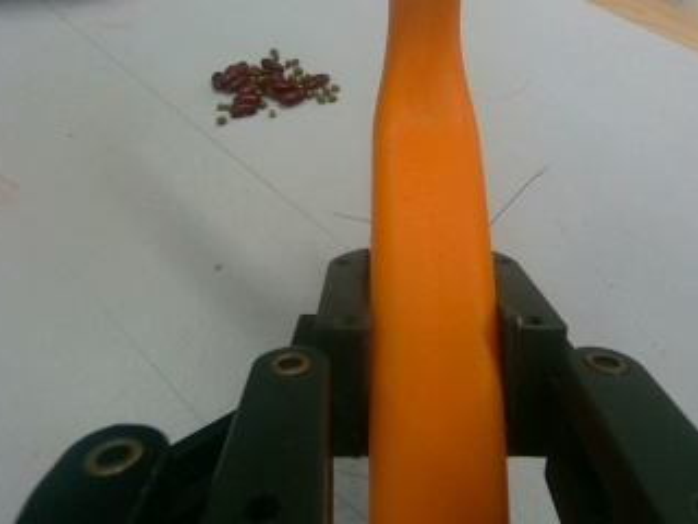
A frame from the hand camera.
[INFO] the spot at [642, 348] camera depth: 8 in
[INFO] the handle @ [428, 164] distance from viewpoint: 4 in
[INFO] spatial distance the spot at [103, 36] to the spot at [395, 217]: 12 in
